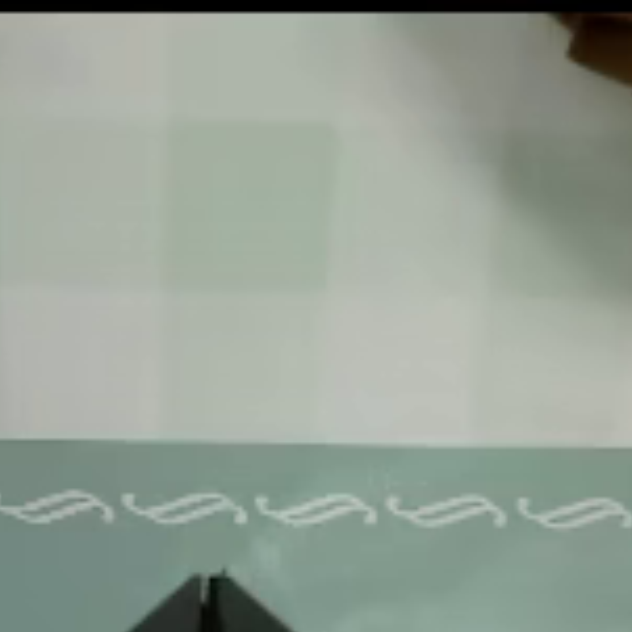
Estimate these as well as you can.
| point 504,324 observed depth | 0.26 meters |
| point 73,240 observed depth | 0.24 meters |
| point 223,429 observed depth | 0.26 meters |
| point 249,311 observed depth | 0.25 meters |
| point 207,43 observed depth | 0.23 meters |
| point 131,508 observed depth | 0.26 meters |
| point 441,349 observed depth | 0.26 meters |
